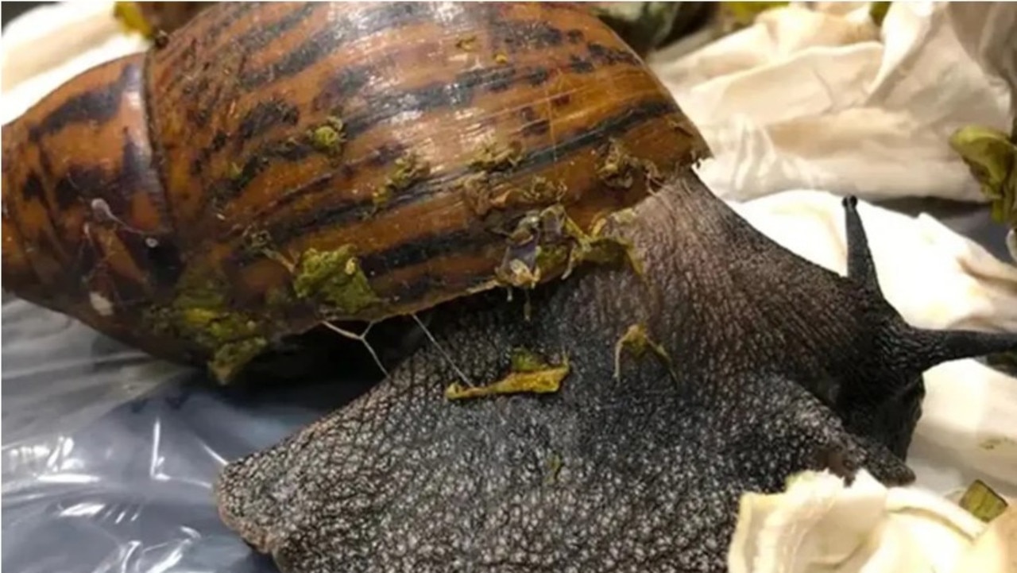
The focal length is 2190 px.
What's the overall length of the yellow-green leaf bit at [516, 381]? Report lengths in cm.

2.1 cm

